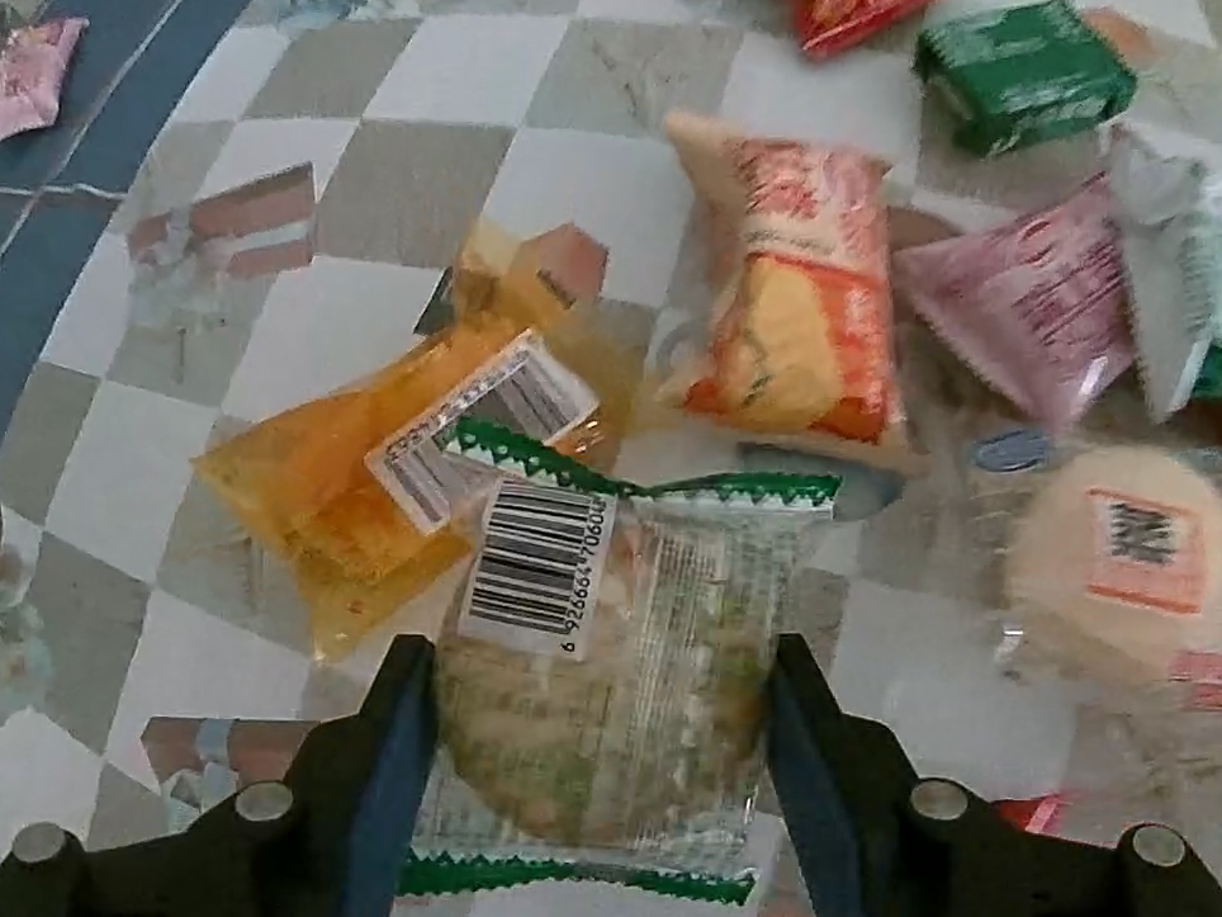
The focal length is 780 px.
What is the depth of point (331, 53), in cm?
28.9
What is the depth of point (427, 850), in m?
0.10
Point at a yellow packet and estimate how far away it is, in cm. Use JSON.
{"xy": [344, 483], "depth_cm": 16.8}
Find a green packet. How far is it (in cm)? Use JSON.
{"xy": [611, 627], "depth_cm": 10.2}
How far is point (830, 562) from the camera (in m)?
0.19
